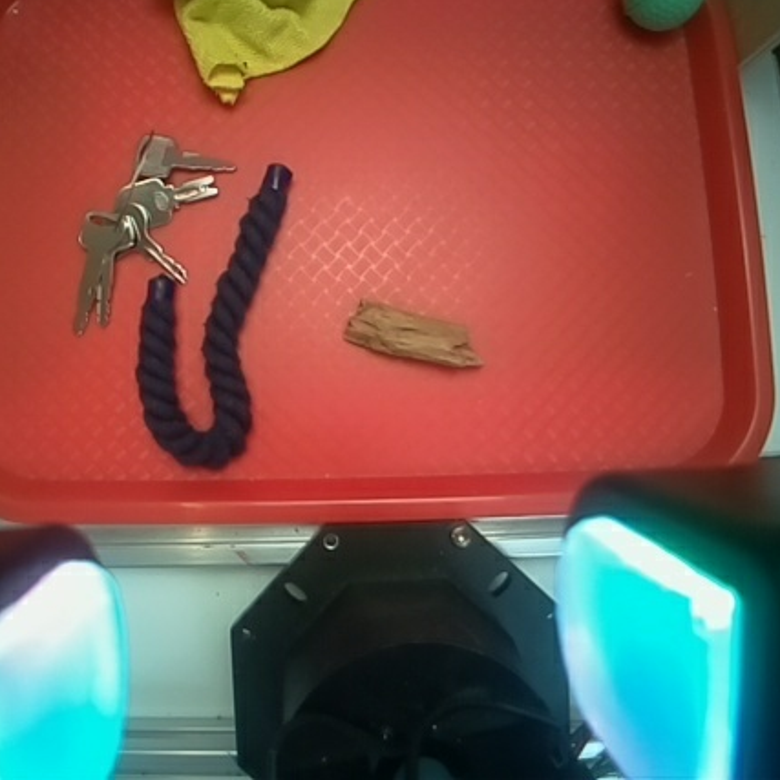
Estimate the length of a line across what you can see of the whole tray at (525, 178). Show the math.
Physical size: about 23.8 cm
Opposite edges: (338, 32), (352, 521)
Apparent size = sqrt((352 - 338)^2 + (521 - 32)^2) = 489 px
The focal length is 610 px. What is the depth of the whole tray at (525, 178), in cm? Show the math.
Distance = focal length * physical size / apparent size = 610 * 23.8 / 489 = 29.7 cm
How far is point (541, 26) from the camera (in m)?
0.30
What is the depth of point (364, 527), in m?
0.27
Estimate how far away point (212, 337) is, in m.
0.27
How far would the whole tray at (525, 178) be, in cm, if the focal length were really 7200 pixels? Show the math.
Distance = focal length * physical size / apparent size = 7200 * 23.8 / 489 = 350.4 cm
